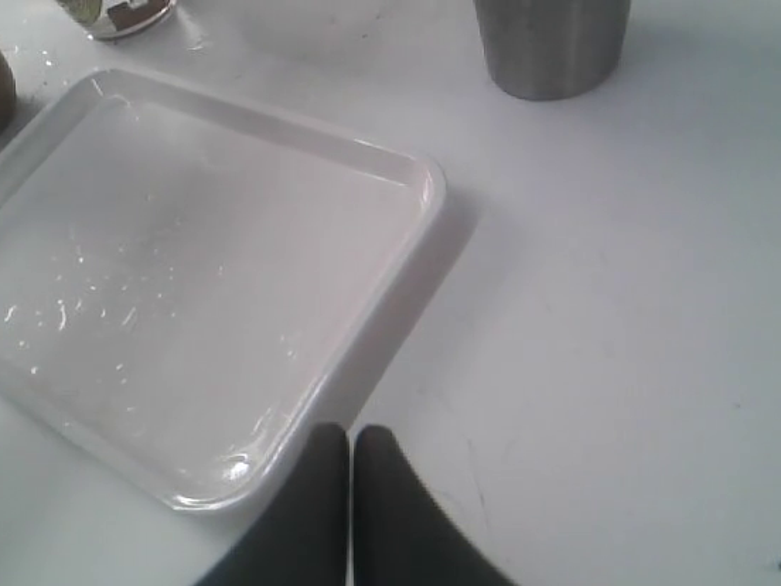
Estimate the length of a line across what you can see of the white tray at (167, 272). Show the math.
Actual span: about 18.2 cm
Edges: (65, 436), (276, 112)
Span in pixels = sqrt((276 - 65)^2 + (436 - 112)^2) = 387 px
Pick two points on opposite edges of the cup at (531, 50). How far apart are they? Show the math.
Actual span: about 5.9 cm
Edges: (484, 50), (620, 50)
Span in pixels = 620 - 484 = 136 px
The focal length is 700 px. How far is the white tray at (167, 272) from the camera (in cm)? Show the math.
Distance = focal length * actual span / span in pixels = 700 * 18.2 / 387 = 32.9 cm
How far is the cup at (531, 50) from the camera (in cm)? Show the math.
Distance = focal length * actual span / span in pixels = 700 * 5.9 / 136 = 30.4 cm
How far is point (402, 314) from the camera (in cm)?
28.2
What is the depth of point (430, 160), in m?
0.309
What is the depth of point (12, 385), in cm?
30.9
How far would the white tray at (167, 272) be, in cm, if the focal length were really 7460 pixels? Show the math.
Distance = focal length * actual span / span in pixels = 7460 * 18.2 / 387 = 350.8 cm
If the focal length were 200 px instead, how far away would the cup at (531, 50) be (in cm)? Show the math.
Distance = focal length * actual span / span in pixels = 200 * 5.9 / 136 = 8.7 cm
